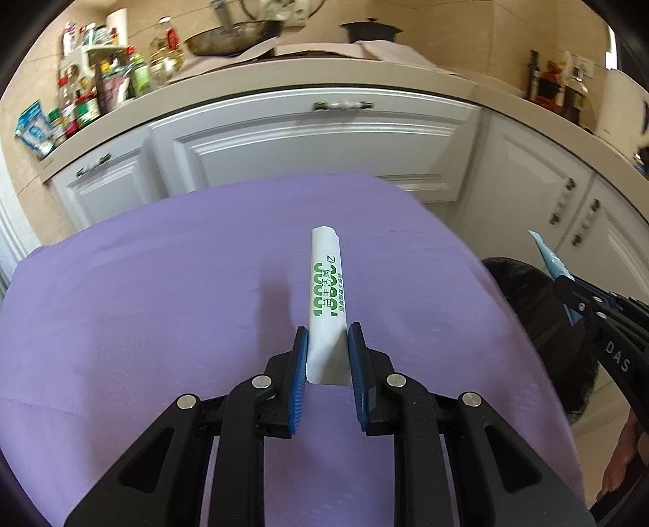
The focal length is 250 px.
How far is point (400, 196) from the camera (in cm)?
29.0
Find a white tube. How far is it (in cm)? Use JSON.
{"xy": [327, 355], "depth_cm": 11.1}
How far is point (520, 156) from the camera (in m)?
0.422
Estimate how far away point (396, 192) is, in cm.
29.8
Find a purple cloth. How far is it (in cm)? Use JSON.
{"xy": [179, 295], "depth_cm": 18.3}
